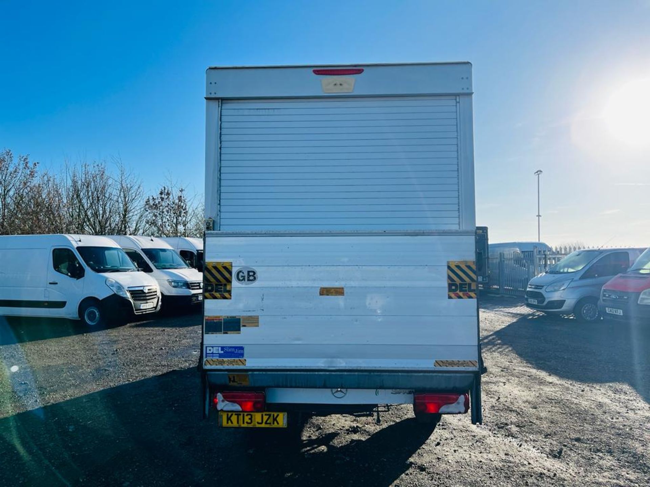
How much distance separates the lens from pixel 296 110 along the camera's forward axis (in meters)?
4.09

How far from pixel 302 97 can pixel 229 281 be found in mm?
1767

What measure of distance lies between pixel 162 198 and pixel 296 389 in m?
26.5

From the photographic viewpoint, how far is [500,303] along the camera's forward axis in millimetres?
17609

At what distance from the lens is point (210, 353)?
12.3 ft

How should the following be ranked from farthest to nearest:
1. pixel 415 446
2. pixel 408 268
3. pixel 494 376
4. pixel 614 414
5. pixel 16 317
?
1. pixel 16 317
2. pixel 494 376
3. pixel 614 414
4. pixel 415 446
5. pixel 408 268

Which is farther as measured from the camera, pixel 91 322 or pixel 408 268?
pixel 91 322

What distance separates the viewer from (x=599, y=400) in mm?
5895

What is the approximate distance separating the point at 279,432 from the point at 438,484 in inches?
71.2

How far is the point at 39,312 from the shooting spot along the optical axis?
12016mm

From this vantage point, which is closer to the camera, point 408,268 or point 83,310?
point 408,268

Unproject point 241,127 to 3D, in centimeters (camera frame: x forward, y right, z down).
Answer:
(407, -76, -105)

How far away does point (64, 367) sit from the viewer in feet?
25.6

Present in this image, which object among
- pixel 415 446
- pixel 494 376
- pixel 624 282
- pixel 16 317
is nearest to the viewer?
pixel 415 446

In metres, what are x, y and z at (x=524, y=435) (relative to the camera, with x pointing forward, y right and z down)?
(4.80, 2.12, 2.05)

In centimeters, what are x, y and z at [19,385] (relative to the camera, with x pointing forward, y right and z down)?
(671, -455, 212)

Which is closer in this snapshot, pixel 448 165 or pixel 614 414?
pixel 448 165

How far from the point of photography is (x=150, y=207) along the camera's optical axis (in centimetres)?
2734

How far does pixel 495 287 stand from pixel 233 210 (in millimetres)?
19129

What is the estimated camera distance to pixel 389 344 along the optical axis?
3.71 metres

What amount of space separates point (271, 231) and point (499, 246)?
22.7 m

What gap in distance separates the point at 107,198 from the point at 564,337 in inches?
943

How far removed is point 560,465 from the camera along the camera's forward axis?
412 centimetres
